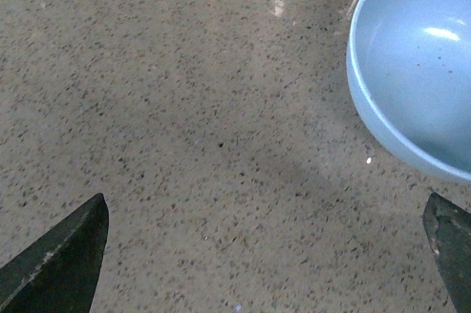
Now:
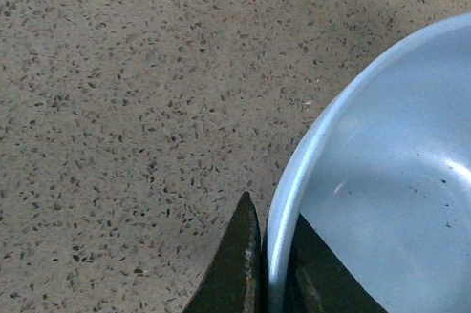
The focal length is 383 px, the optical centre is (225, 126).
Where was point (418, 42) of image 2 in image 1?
moved
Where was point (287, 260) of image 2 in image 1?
on the gripper
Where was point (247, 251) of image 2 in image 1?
on the gripper
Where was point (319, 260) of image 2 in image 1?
on the gripper
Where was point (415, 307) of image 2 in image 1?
out of view
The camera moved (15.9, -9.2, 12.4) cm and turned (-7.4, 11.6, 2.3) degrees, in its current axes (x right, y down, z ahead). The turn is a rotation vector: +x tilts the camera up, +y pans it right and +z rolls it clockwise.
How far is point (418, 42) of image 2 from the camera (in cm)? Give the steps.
Match in image 1: it moved, so can't triangulate
Depth ≈ 8.3 cm
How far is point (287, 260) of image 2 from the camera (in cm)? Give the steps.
Match in image 1: it moves with the camera, so can't triangulate
Depth ≈ 7.5 cm
